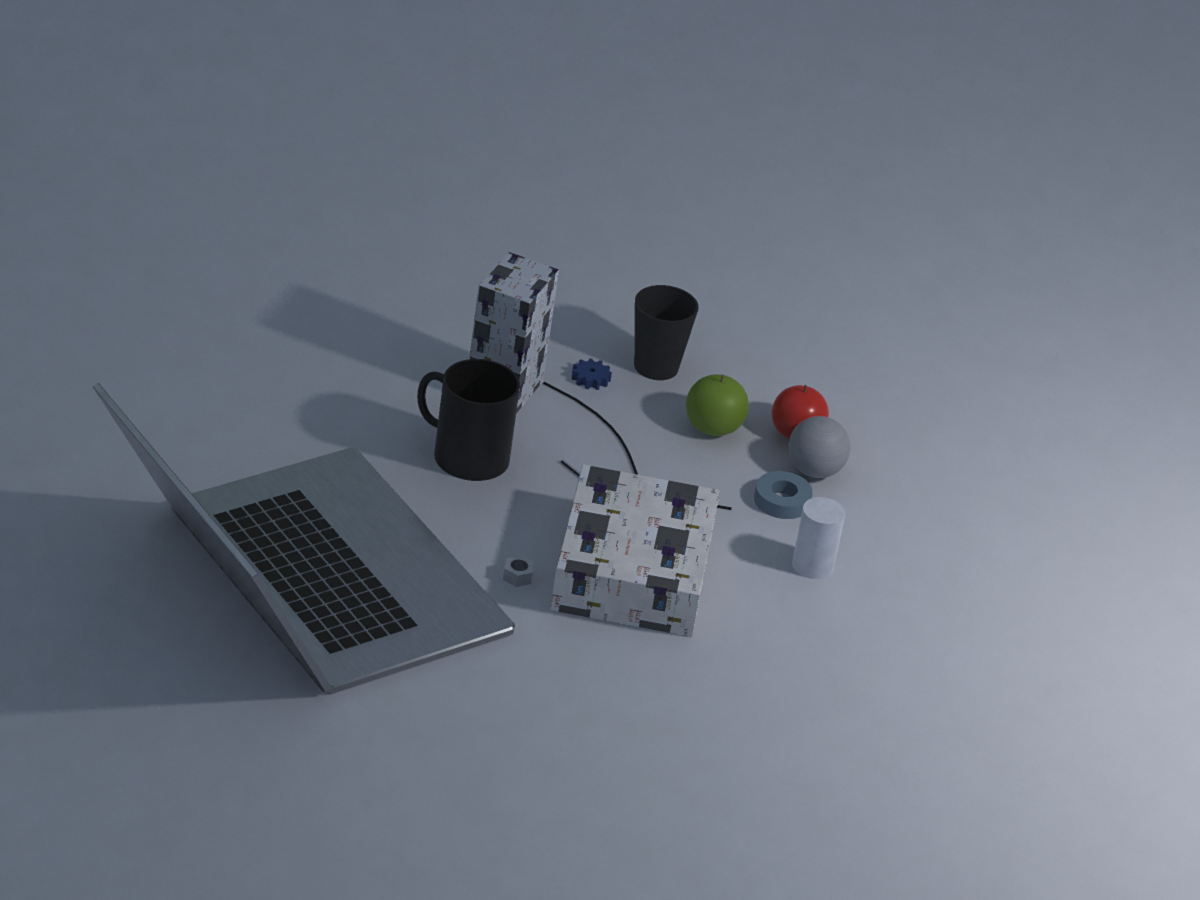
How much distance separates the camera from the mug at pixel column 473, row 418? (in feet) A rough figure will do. About 13 feet
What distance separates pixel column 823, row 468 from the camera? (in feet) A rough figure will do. About 14 feet
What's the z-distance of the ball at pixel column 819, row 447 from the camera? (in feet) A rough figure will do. About 14 feet
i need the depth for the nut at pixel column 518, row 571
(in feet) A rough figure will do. About 13 feet
